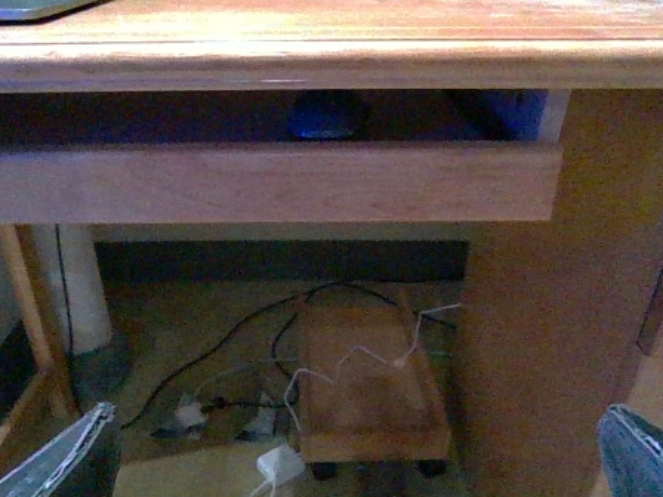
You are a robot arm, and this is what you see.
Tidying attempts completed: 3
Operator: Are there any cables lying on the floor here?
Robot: Yes, there are.
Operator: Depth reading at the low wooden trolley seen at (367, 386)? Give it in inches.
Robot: about 43.9in
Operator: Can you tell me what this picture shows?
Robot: It shows a wooden desk with a pull-out shelf holding a dark rounded object, and underneath it a low wooden stand with black and white cords around it.
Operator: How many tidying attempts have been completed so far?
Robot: 3 attempts
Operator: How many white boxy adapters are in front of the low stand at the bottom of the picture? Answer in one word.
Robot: One
